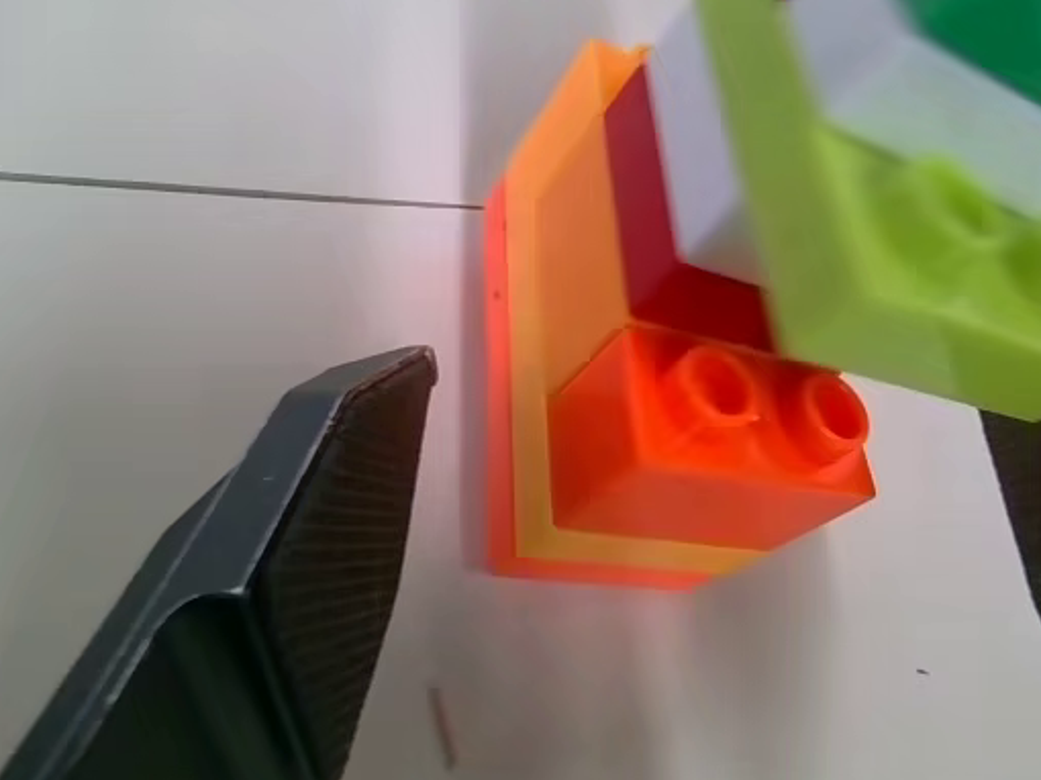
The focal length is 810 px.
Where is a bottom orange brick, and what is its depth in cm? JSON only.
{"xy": [686, 440], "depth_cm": 8.8}
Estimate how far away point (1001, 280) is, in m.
0.067
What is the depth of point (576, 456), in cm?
10.0
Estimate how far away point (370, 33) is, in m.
0.173
